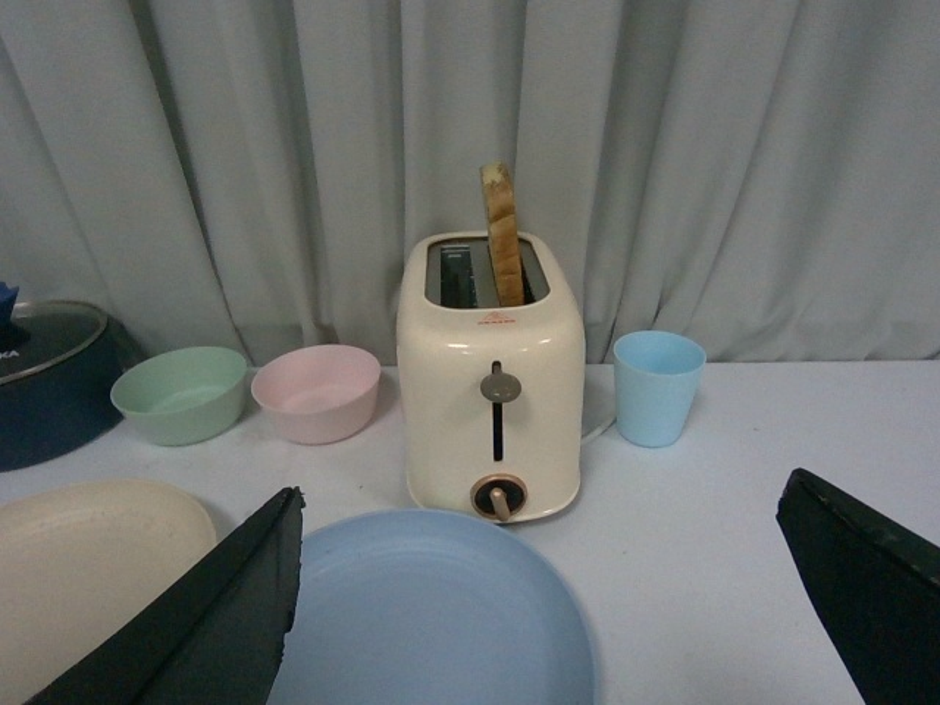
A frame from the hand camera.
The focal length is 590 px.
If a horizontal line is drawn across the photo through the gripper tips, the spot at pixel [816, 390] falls above it.
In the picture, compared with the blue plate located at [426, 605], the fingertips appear higher.
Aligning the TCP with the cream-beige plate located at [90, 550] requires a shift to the left.
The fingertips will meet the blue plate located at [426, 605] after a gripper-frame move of 3.7 centimeters to the left, 25.5 centimeters down and 16.9 centimeters forward.
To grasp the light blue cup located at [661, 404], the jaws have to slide right.
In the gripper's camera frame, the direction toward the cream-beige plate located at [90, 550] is down.
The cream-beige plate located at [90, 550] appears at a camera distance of 41.9 centimeters.
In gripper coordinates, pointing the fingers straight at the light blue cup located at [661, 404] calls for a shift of 14.8 centimeters to the right and 20.3 centimeters down.
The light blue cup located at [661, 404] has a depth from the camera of 48.1 centimeters.
